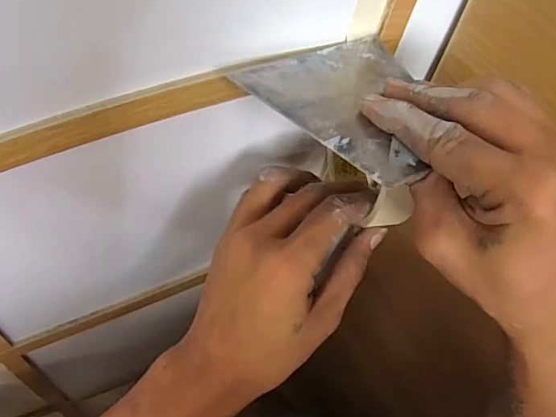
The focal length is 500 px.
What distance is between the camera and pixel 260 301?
0.265 meters

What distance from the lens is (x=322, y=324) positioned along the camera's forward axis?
28.7 cm

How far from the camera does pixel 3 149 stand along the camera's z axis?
0.694ft

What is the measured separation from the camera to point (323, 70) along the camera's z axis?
0.264 m

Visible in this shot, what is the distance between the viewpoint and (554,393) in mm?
234

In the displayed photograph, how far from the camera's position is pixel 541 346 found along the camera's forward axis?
0.224 meters

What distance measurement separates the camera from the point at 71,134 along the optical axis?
0.745 ft

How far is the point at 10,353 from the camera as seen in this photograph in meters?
0.378

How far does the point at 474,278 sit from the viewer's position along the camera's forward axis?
0.717 feet
